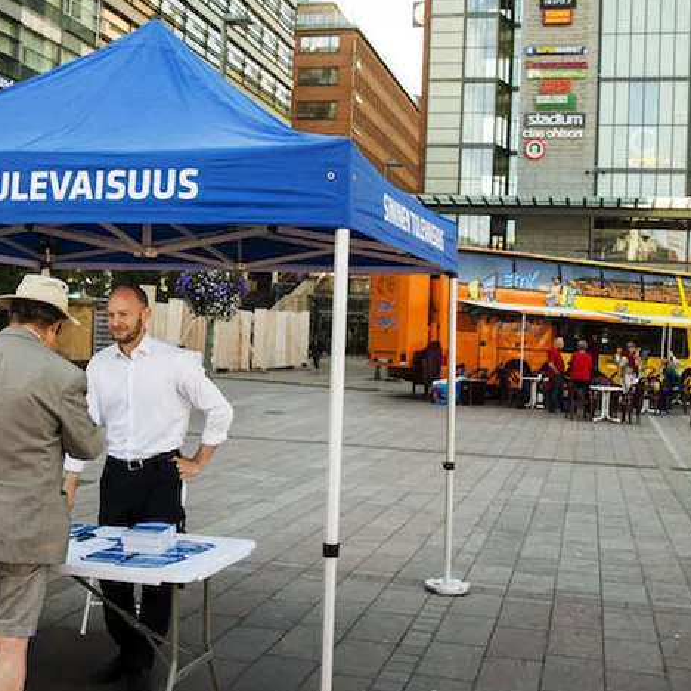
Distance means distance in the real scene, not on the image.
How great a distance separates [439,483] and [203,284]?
1299 cm

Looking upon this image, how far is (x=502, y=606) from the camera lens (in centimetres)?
683

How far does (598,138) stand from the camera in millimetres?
58953

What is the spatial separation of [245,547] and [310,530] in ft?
14.4

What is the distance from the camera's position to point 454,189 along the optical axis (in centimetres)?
6635

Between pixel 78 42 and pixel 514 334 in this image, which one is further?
pixel 78 42

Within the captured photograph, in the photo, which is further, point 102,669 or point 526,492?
point 526,492

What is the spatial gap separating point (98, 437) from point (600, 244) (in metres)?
56.6

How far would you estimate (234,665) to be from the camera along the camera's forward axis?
5324 mm

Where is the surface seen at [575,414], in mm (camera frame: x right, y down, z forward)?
(5539, 1653, 24068)

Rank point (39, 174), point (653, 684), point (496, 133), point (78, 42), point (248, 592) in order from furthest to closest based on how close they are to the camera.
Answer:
point (496, 133) > point (78, 42) > point (248, 592) > point (653, 684) > point (39, 174)

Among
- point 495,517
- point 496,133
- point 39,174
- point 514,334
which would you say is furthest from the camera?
point 496,133

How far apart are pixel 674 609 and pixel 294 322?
122ft

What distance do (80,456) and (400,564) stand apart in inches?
180

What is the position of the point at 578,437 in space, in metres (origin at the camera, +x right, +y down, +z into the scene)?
(4.53, 1.80, 19.46)

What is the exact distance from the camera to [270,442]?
16275 millimetres

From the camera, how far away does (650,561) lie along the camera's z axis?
848 centimetres

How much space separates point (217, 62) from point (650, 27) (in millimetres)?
30911

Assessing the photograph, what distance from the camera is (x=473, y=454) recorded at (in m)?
15.9

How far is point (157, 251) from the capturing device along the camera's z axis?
662cm

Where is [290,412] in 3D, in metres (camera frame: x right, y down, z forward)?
(-1.26, 1.52, 22.22)

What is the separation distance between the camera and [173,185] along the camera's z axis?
4.19 m

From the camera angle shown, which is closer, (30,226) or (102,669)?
(102,669)
